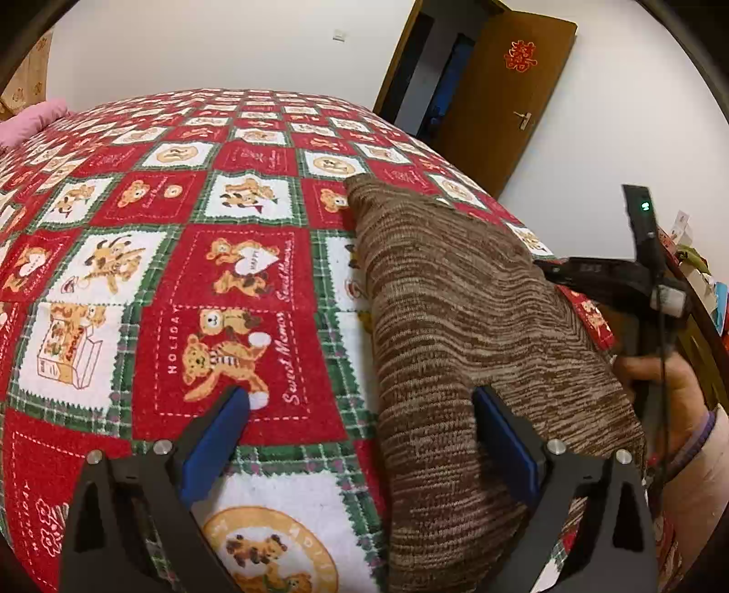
**Which has the larger depth value, the spot at <243, 400> or the brown wooden door @ <506, 104>?**
Of the two, the spot at <243, 400> and the brown wooden door @ <506, 104>, the farther is the brown wooden door @ <506, 104>.

**Camera-to-spot at <186, 152> range?**
Seen from the camera, the spot at <186, 152> lies at a depth of 24.2 centimeters.

**Report the depth value at the spot at <188, 416>.**
From where the picture was taken, the spot at <188, 416> is about 9.2 centimeters away.

**Where along the depth axis is the spot at <242, 456>, counting from the camera?**
From the lens, the spot at <242, 456> is about 9.1 centimeters away.

**In this picture, how far from the camera is the spot at <398, 402>?**
Looking through the camera, the spot at <398, 402> is about 10.1 centimeters away.

